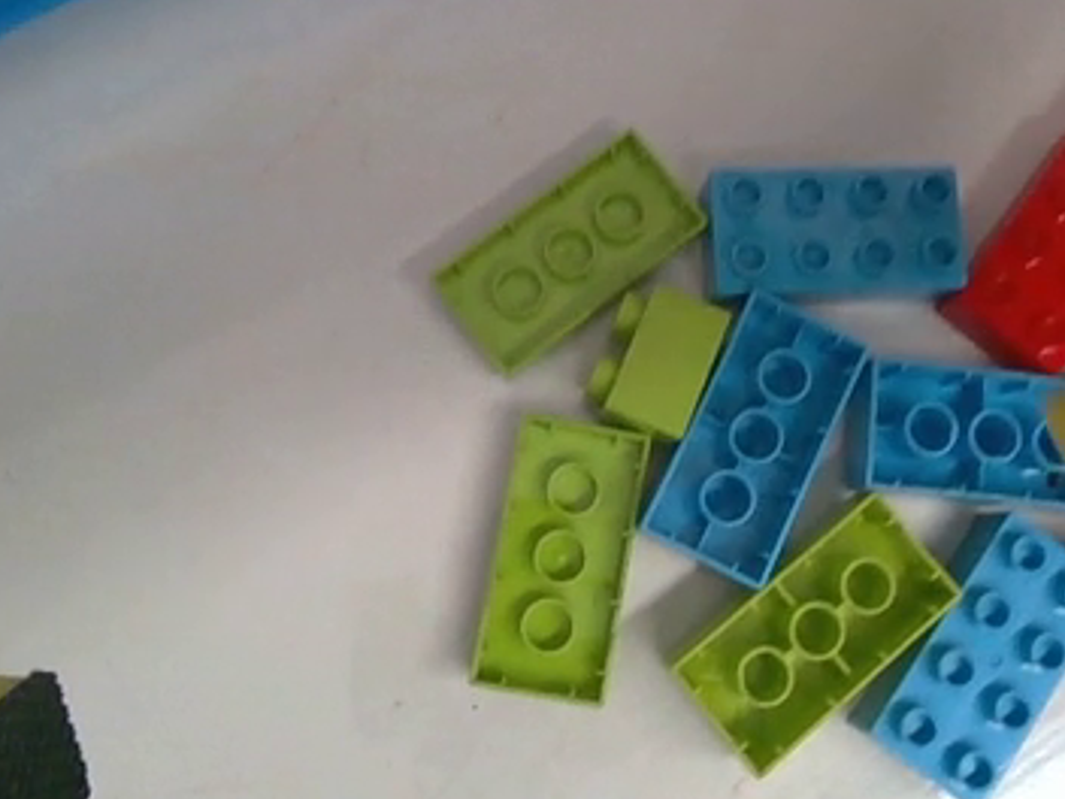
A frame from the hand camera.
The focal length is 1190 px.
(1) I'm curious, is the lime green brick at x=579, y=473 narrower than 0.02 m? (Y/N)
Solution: N.
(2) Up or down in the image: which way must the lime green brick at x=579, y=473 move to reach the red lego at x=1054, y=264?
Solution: Up.
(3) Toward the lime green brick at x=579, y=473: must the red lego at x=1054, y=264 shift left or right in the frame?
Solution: Left.
